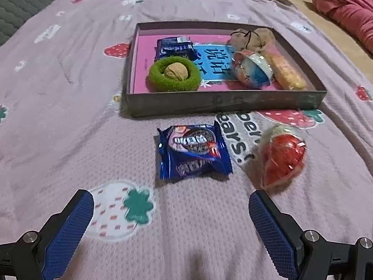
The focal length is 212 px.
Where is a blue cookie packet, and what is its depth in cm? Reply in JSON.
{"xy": [193, 151], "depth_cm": 20.2}
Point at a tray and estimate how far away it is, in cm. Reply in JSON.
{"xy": [220, 103], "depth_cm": 27.1}
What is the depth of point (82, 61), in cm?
34.2
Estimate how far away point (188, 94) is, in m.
0.256
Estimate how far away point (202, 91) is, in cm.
25.5
